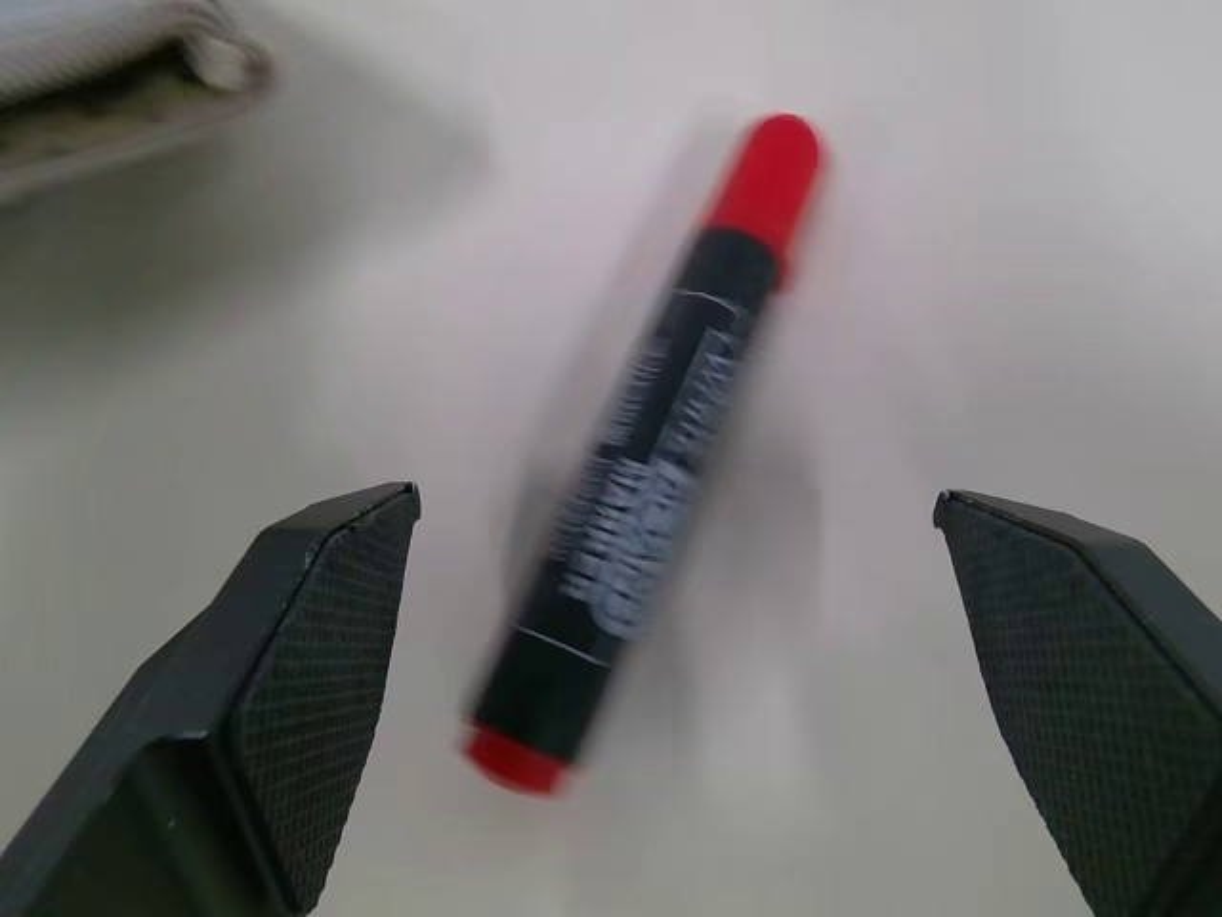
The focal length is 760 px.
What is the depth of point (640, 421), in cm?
11.6
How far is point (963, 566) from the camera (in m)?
0.09
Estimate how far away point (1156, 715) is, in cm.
6.1
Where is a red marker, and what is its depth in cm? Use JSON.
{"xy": [650, 461], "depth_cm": 11.4}
